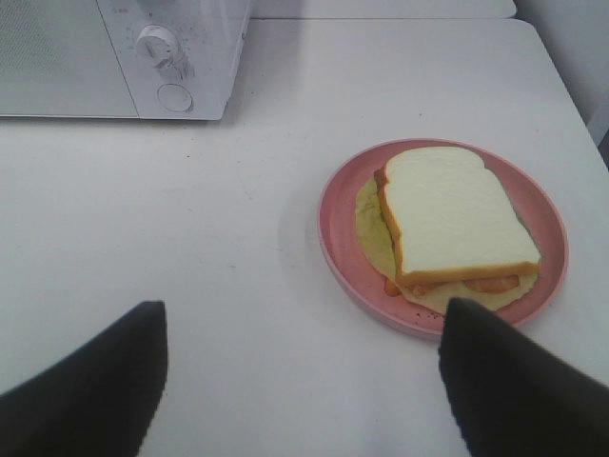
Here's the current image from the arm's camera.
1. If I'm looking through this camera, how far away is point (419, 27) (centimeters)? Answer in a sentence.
I'd estimate 66.9 cm.
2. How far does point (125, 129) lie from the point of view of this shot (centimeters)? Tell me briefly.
About 54.3 cm from the camera.
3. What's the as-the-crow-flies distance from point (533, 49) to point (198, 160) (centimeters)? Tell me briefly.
Just about 46.1 cm.
